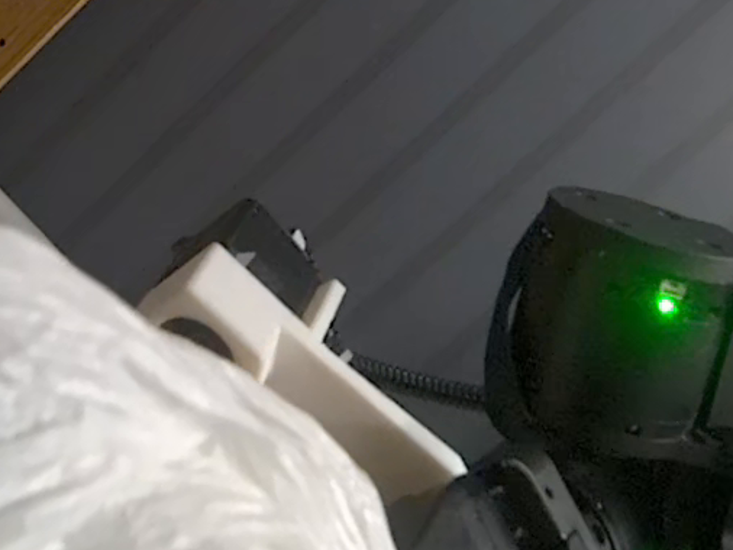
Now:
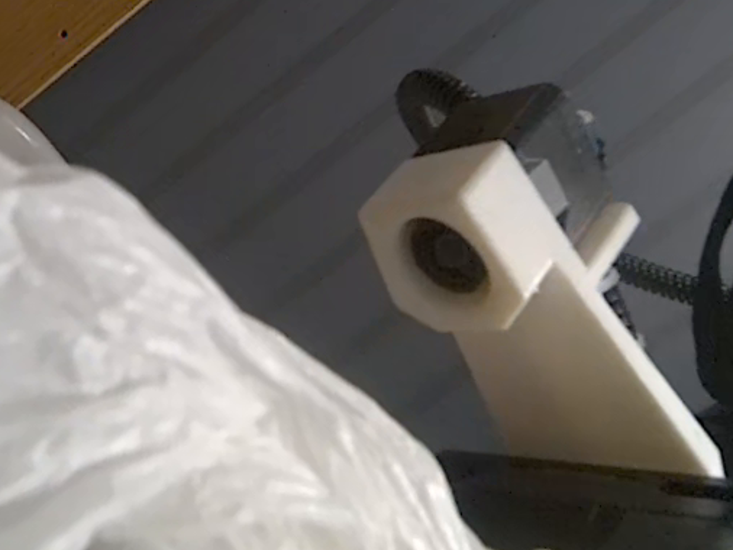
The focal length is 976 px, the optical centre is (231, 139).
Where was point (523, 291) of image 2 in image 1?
moved
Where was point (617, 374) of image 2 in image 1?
moved
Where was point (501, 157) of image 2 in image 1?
moved
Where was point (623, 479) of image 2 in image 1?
moved
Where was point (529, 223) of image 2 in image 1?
moved
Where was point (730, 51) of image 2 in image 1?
out of view
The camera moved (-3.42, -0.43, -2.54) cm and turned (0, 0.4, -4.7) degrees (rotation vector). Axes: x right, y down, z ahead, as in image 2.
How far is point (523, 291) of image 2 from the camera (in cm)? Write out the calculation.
In image 1: it moved, so can't triangulate
Depth by eye ≈ 19.6 cm
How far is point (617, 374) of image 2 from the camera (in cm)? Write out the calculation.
In image 1: it moved, so can't triangulate
Depth by eye ≈ 20.6 cm
